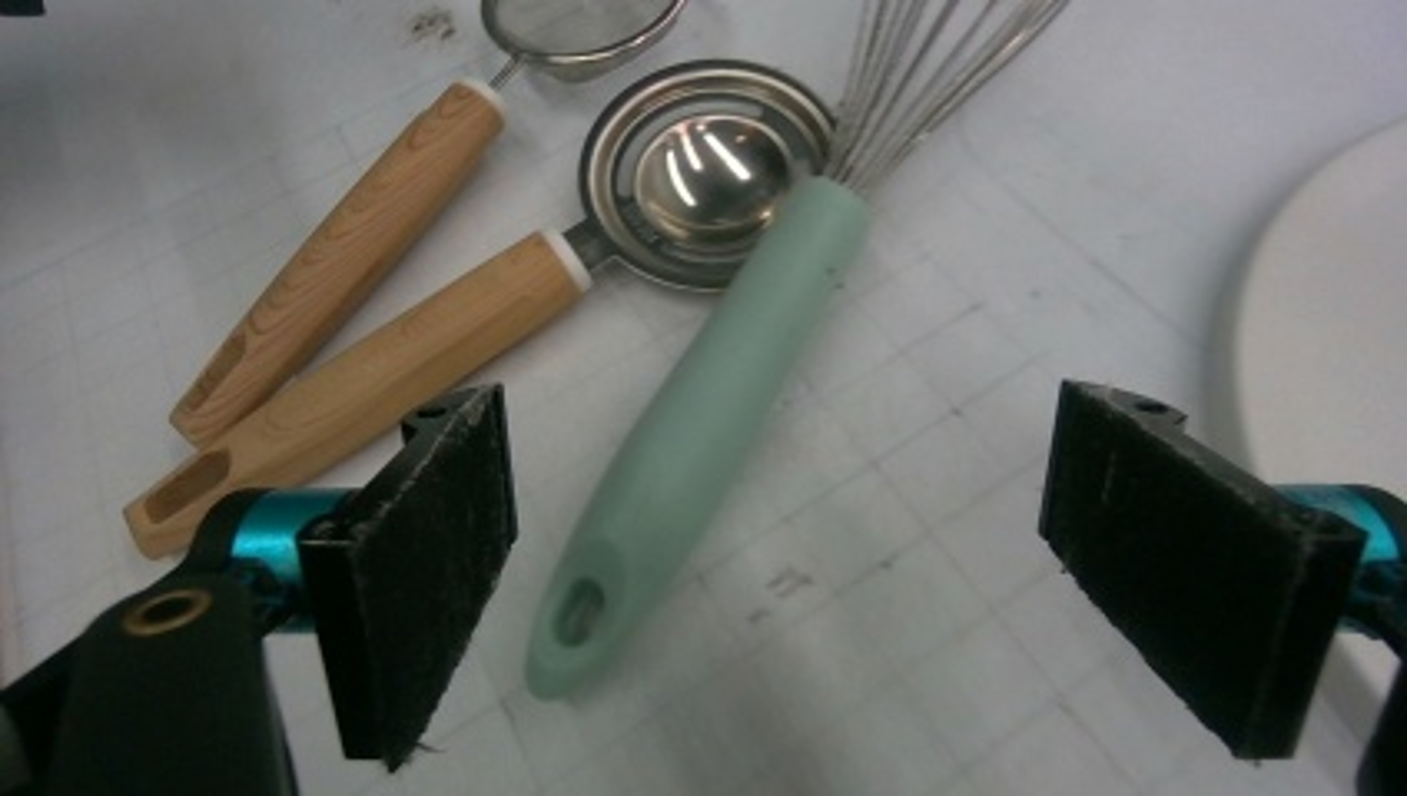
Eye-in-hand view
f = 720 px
[request] If a divider were set up midway between the mint-green handle and the whisk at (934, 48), which compartment would the whisk end up in, from the camera's view: left or right?
1) right
2) left
[reply] 1
[request] Would sliding the whisk a little rightward in the image bring it nearer to the mint-green handle?
1) no
2) yes
[reply] 1
